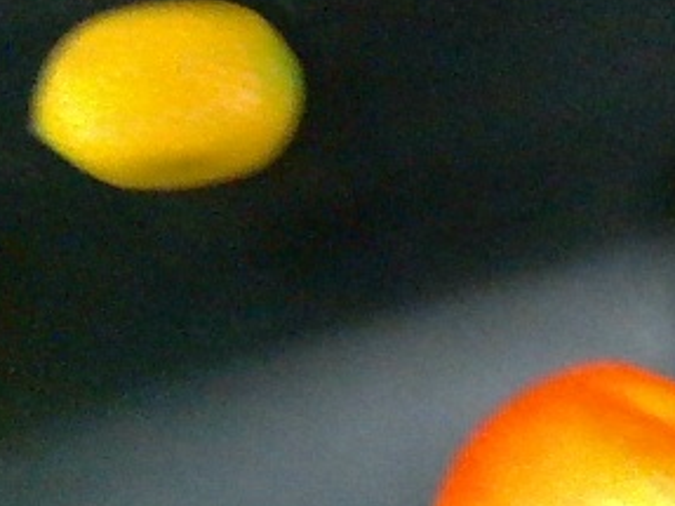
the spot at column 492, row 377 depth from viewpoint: 29.5 centimeters
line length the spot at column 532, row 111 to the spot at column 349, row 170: 6.3 centimeters
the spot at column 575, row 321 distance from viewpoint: 29.2 centimeters
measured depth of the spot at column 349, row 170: 32.0 centimeters
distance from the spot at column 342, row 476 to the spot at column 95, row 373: 9.3 centimeters
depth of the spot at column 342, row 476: 30.0 centimeters
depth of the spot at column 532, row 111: 31.2 centimeters
